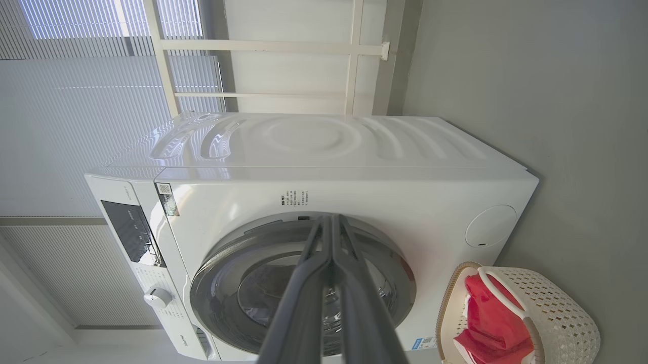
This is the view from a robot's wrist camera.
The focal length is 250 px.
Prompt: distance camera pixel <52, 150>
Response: Approximately 1087 mm

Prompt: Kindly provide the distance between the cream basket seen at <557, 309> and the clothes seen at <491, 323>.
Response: Approximately 113 mm

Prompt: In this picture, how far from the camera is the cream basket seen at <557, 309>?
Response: Approximately 336 mm

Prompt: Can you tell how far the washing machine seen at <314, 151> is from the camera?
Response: Approximately 472 mm

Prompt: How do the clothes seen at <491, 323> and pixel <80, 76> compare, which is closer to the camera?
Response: The clothes seen at <491, 323>

